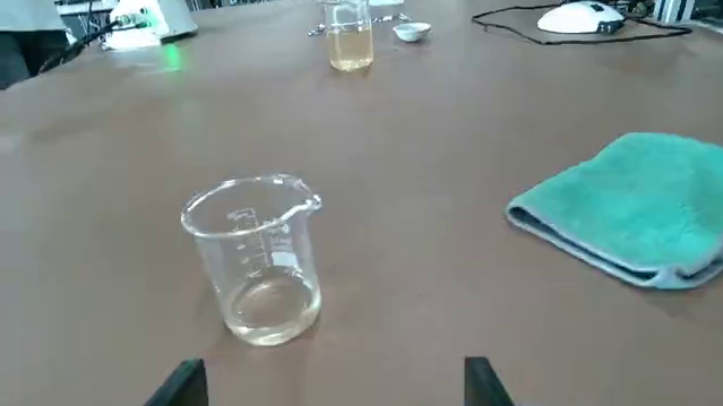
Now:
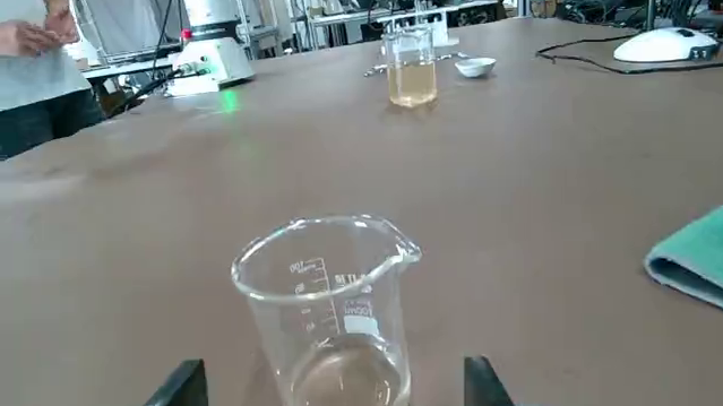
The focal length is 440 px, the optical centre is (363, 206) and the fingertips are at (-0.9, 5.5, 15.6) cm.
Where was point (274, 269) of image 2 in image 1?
[214, 217]
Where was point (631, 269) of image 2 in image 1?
[497, 216]
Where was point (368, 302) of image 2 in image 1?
[289, 241]
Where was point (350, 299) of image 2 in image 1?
[274, 238]
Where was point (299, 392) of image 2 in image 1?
[236, 307]
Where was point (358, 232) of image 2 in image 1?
[276, 188]
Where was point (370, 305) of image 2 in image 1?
[290, 243]
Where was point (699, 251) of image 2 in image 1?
[543, 201]
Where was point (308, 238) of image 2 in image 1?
[240, 193]
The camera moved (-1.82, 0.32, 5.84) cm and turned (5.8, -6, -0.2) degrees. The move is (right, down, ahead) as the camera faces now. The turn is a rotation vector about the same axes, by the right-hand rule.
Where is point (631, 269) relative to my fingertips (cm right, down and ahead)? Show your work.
Same point in image 1: (497, 216)
Lens distortion: small
Without the rotation = (497, 216) rotated by (-5.8, 6, 0.2) degrees = (550, 263)
Disparity in x = 550 − 631 = -81 px
Pixels from centre = 550 − 363 = 187 px
Depth = (focal length × move right − pixels from centre × move ahead) ÷ disparity = (440 × (-1.82) − 187 × 5.84) ÷ (-81) = (-800.8 − 1092.08) ÷ (-81) = -1892.88 ÷ (-81) = 23.4 cm
Right of the camera ≈ 14.5 cm
Down from the camera ≈ 3.4 cm
From the fingertips = (right, down, depth) − fingertips = (14.5, 3.4, 23.4) − (-0.9, 5.5, 15.6) = (15.4, -2.1, 7.8) cm
Between the fingers? no
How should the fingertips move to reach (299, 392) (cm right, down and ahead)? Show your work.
Same point in image 1: (236, 307)
Lens distortion: small
Without the rotation = (236, 307) rotated by (-5.8, 6, 0.2) degrees = (281, 352)
Disparity in y = 352 − 392 = -40 px
Pixels from centre = 352 − 206 = 146 px
Depth = (focal length × move down − pixels from centre × move ahead) ÷ disparity = (440 × 0.32 − 146 × 5.84) ÷ (-40) = (140.8 − 852.64) ÷ (-40) = -711.84 ÷ (-40) = 17.8 cm
Right of the camera = (x − centre x) × depth ÷ focal length = (299 − 363) × 17.8 ÷ 440 = -2.6 cm
Down from the camera = (y − centre y) × depth ÷ focal length = (392 − 206) × 17.8 ÷ 440 = 7.5 cm
From the fingertips = (right, down, depth) − fingertips = (-2.6, 7.5, 17.8) − (-0.9, 5.5, 15.6) = (-1.7, 2.0, 2.2) cm
Between the fingers? no
